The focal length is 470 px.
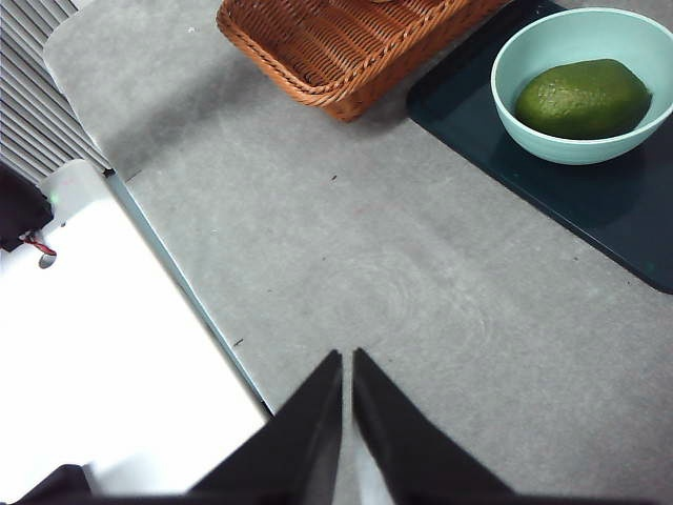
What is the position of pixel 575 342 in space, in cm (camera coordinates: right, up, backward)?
(14.5, -5.8, -30.0)

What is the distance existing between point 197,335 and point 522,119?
0.294 m

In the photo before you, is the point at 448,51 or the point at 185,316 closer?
the point at 185,316

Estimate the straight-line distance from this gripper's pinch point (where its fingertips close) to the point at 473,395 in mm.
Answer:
206

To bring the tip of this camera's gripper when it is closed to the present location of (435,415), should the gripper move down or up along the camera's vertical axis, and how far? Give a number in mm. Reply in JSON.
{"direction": "down", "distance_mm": 75}

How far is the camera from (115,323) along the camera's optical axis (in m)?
0.398

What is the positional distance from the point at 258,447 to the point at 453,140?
34.8 cm

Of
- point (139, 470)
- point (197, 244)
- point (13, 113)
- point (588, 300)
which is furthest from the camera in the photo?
point (13, 113)

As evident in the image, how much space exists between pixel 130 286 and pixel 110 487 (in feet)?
0.514

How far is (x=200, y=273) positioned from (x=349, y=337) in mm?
146

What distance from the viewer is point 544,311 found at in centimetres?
31.3

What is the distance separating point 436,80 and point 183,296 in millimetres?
286

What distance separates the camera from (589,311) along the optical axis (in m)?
0.306

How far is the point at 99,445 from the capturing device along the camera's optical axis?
35.2 cm

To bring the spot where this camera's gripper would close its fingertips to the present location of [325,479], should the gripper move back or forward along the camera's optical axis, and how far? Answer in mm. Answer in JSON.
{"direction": "back", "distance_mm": 30}

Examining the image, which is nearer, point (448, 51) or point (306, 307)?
point (306, 307)

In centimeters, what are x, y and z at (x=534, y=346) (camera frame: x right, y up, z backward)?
(12.2, -6.1, -30.5)

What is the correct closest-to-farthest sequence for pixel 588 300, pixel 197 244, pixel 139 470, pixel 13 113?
1. pixel 588 300
2. pixel 139 470
3. pixel 197 244
4. pixel 13 113

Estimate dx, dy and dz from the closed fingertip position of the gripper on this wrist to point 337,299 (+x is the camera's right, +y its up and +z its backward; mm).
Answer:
(-7, -7, -231)

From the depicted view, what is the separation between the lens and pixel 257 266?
38.7cm

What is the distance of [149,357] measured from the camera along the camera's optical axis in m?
0.375

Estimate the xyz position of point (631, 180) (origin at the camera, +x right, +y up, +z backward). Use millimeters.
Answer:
(200, 49, -333)

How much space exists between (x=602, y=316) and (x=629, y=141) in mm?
110

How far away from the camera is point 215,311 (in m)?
0.379

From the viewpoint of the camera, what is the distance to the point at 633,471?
10.34 inches

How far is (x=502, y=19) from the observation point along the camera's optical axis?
42.9 centimetres

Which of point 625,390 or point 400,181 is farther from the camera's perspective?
point 400,181
